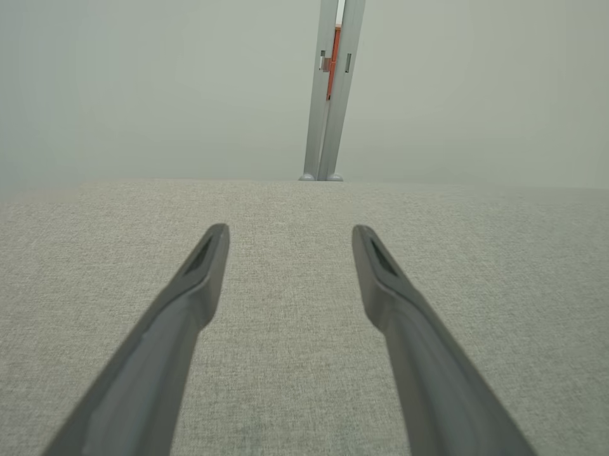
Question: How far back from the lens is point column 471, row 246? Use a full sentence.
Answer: From the lens, point column 471, row 246 is about 311 mm away.

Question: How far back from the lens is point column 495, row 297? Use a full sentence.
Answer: From the lens, point column 495, row 297 is about 254 mm away.

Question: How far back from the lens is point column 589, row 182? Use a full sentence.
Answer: From the lens, point column 589, row 182 is about 882 mm away.

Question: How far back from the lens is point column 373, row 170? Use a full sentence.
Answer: From the lens, point column 373, row 170 is about 758 mm away.

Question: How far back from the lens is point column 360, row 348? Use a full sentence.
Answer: From the lens, point column 360, row 348 is about 204 mm away.

